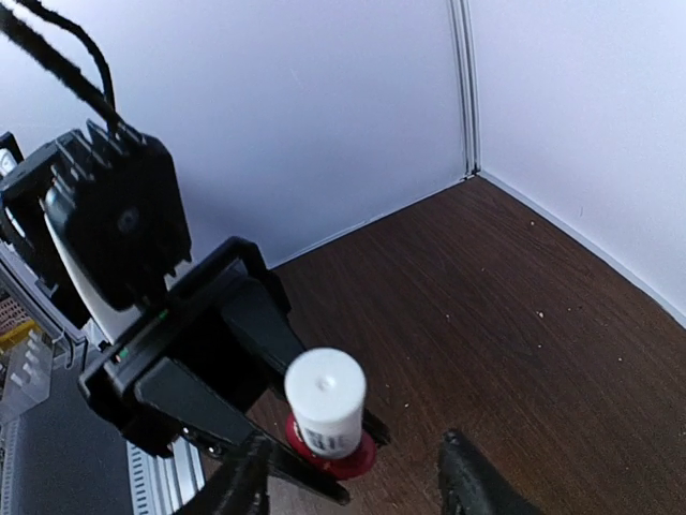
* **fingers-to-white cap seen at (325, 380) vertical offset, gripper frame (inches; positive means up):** 1.5
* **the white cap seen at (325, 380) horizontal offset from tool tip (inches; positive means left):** 0.2
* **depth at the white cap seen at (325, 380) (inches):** 2.6
